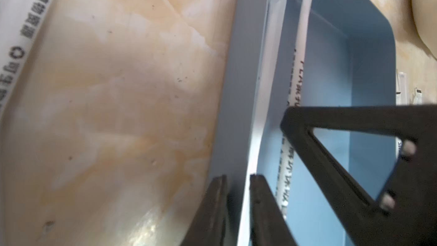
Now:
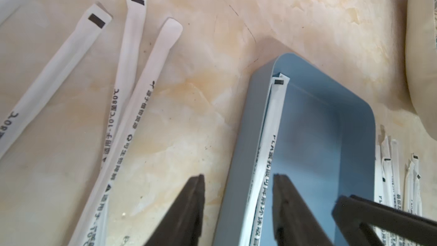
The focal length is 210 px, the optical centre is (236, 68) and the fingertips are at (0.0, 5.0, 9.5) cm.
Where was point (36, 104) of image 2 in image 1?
out of view
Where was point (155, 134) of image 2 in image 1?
[85, 57]
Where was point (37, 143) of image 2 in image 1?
out of view
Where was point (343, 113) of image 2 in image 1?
[355, 43]
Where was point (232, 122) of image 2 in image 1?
[216, 44]
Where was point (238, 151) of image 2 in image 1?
[229, 84]
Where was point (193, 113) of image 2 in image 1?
[152, 26]
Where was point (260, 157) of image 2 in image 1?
[259, 93]
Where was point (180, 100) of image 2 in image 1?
[126, 4]
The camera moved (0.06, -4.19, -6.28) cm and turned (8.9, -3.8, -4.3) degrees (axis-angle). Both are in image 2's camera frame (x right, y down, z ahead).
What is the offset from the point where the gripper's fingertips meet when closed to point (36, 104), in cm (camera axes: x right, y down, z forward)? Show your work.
Same point in image 1: out of view, so can't triangulate
Depth ≈ 12.3 cm
Right of the camera = (x − centre x) × depth / focal length = (36 − 236) × 12.3 / 210 = -11.7 cm
Down from the camera = (y − centre y) × depth / focal length = (104 − 68) × 12.3 / 210 = 2.1 cm
Offset = (right, down, depth) − fingertips = (-11.7, 2.1, 12.3) − (0.0, 5.0, 9.5) = (-11.7, -2.9, 2.8) cm
Would the fingertips close on that exact spot? no
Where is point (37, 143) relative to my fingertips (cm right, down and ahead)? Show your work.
Same point in image 1: out of view, so can't triangulate
Depth ≈ 12.1 cm
Right of the camera ≈ -11.6 cm
Down from the camera ≈ 4.1 cm
Offset = (right, down, depth) − fingertips = (-11.6, 4.1, 12.1) − (0.0, 5.0, 9.5) = (-11.6, -0.9, 2.6) cm
Would the fingertips close on that exact spot? no
